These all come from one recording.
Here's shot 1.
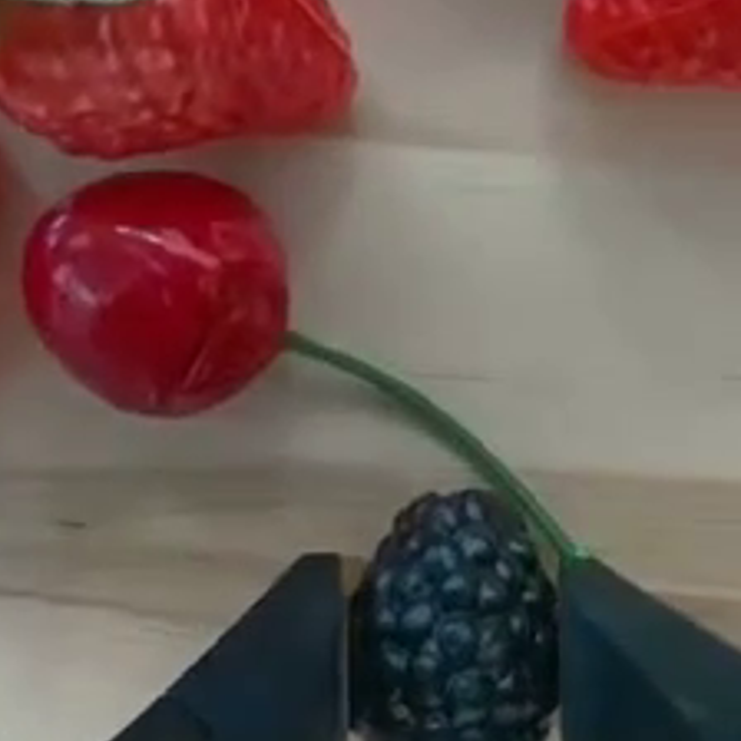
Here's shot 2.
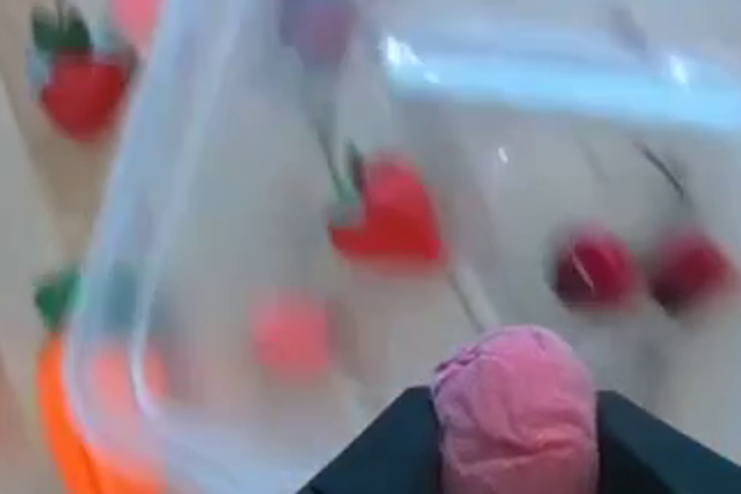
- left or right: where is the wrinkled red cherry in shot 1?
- Left
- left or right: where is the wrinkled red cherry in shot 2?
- Right
